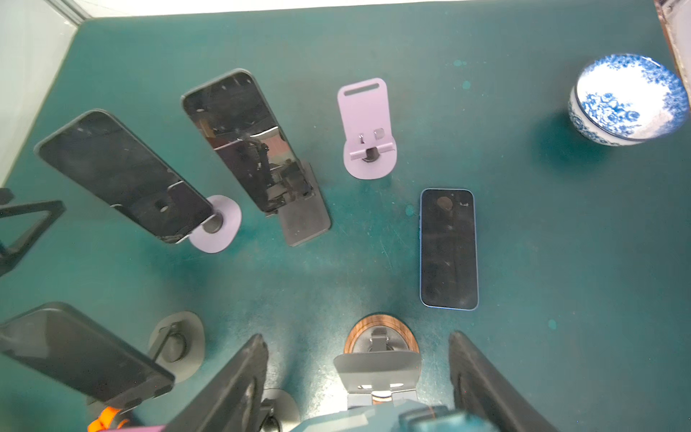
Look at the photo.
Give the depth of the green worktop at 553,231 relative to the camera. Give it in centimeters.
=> 31.6 centimeters
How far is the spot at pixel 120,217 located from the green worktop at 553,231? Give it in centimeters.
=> 65.7 centimeters
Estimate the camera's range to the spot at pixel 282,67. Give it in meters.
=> 0.453 meters
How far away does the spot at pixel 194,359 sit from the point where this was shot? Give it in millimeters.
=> 327 millimeters
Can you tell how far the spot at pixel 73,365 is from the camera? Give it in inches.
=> 9.2 inches
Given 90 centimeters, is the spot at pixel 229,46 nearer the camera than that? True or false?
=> true
